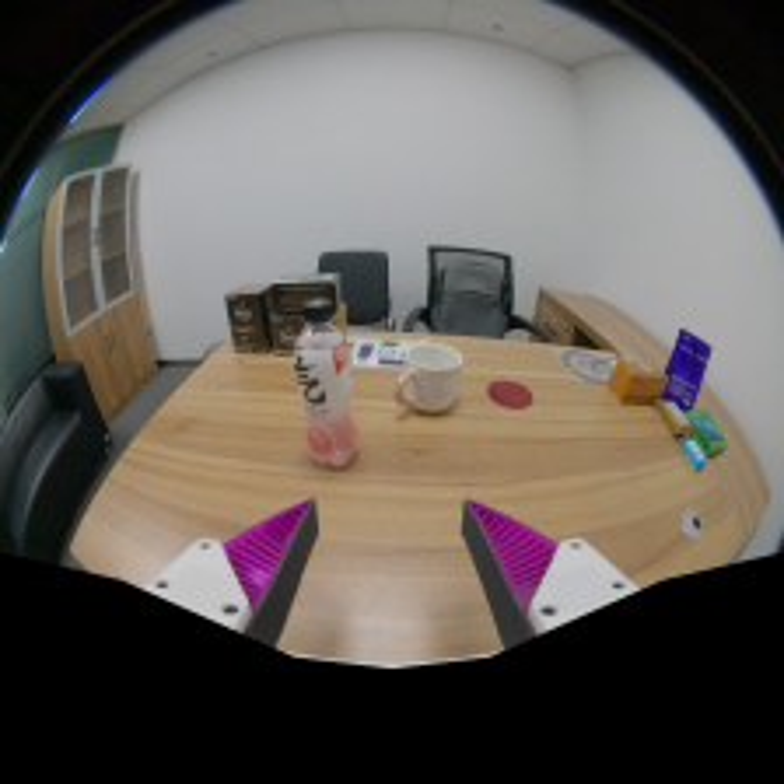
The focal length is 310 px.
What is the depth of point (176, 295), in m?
1.759
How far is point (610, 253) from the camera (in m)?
1.245
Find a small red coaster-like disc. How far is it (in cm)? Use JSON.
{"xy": [505, 393], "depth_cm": 54.3}
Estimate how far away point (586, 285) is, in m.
1.565
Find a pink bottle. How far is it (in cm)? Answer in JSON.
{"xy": [323, 355], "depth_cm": 29.9}
